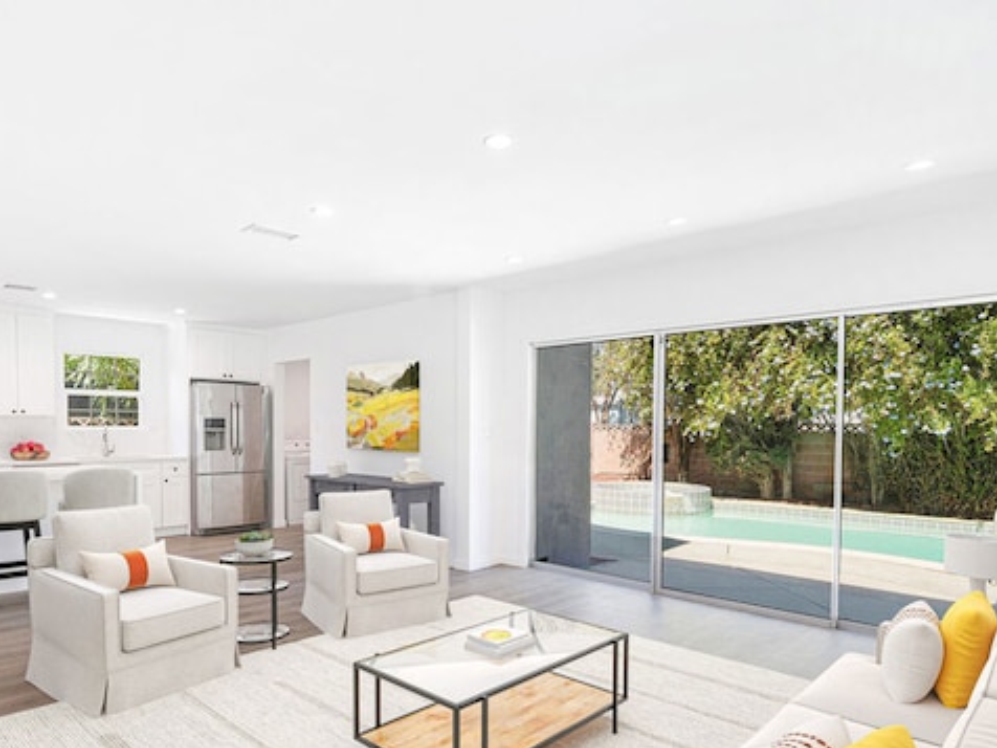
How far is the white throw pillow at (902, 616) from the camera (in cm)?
242.6
